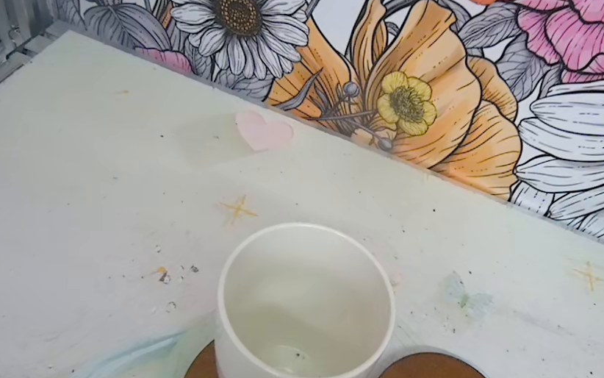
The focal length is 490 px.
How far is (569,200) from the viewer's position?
48.0 centimetres

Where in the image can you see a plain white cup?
(304, 321)

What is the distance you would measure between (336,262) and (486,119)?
27.3cm

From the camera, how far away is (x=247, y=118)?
484 mm

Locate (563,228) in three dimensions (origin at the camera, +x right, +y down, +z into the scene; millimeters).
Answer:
(270, 36, 471)

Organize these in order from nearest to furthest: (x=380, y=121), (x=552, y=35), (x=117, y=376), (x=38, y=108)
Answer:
(x=117, y=376) → (x=552, y=35) → (x=38, y=108) → (x=380, y=121)

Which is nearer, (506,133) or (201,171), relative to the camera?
(201,171)

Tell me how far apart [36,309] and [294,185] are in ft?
0.654

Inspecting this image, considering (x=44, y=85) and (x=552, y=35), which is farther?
(x=44, y=85)

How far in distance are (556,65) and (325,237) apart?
285 mm

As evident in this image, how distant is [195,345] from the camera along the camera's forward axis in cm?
32.7

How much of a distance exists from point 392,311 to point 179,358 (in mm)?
154

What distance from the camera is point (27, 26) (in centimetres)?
53.6

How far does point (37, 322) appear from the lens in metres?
0.324

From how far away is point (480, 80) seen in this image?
44.1cm

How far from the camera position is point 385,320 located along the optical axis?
0.231m

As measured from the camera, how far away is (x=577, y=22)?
38.3 centimetres

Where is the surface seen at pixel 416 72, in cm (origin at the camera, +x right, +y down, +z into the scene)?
(10.8, -9.9, 45.9)
